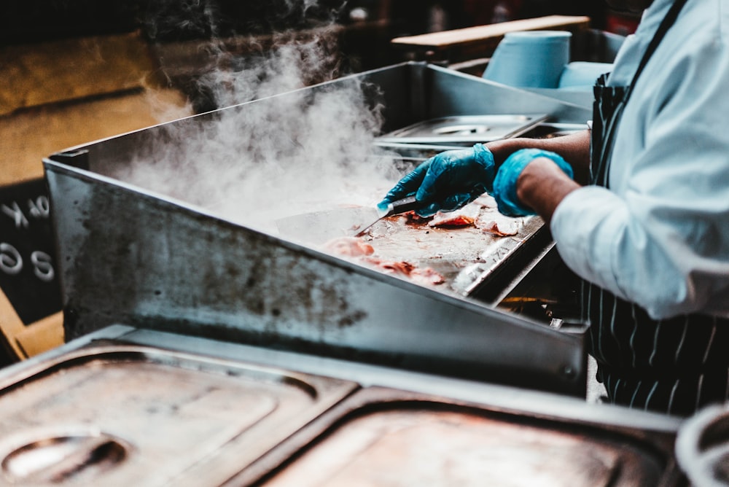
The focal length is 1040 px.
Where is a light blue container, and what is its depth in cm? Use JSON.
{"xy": [530, 59], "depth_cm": 212.4}
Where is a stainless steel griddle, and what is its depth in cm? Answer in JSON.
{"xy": [289, 275], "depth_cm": 111.7}
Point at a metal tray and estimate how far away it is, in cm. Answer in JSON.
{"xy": [465, 129], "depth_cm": 189.1}
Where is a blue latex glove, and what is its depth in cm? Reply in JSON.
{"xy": [446, 180], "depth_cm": 139.1}
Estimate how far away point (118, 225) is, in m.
1.17
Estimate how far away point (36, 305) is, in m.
1.92
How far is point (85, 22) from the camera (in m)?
2.15
